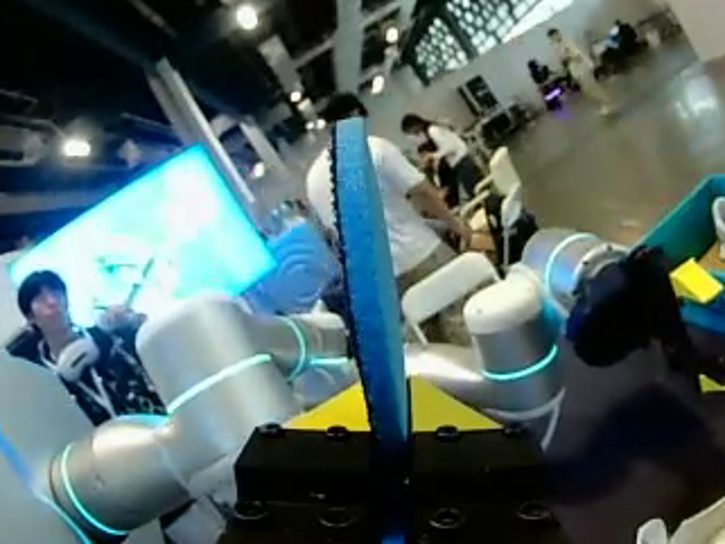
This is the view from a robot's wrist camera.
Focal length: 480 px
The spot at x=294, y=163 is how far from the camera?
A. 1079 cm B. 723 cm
B. 723 cm
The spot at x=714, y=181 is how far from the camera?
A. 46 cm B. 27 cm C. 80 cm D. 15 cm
C. 80 cm
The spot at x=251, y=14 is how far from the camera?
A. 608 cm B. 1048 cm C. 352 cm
A. 608 cm
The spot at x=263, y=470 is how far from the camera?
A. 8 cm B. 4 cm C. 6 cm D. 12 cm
A. 8 cm
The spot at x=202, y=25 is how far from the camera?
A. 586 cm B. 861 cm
A. 586 cm
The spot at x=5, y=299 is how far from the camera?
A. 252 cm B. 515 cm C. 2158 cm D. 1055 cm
A. 252 cm
